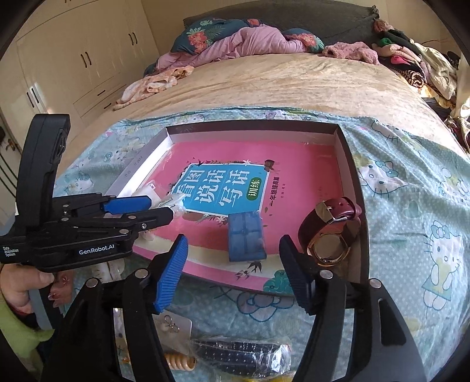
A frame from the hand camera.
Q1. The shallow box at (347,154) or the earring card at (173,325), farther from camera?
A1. the shallow box

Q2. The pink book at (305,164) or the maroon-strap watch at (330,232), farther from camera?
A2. the pink book

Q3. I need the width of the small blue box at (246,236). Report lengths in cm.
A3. ~2.9 cm

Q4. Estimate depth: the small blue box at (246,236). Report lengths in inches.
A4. ~5.7 in

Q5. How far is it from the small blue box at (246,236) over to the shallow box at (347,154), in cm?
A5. ~15.3 cm

